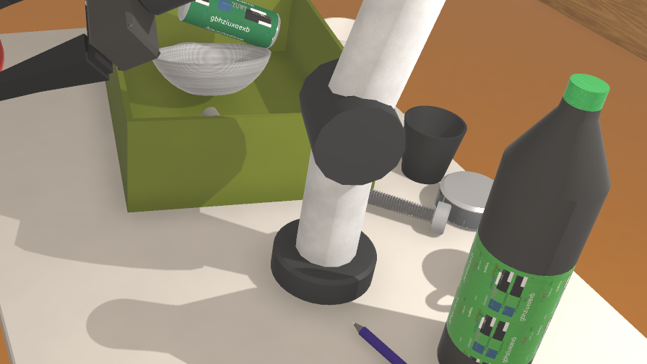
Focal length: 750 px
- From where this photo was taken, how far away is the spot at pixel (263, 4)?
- I'd say 118.1 centimeters.
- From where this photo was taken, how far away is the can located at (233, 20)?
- I'd say 102.0 centimeters.
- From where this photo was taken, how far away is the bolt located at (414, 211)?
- I'd say 89.6 centimeters.
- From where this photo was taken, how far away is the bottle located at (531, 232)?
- I'd say 59.9 centimeters.
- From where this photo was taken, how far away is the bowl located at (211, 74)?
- I'd say 95.1 centimeters.
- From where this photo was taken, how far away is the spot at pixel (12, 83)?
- I'd say 56.9 centimeters.
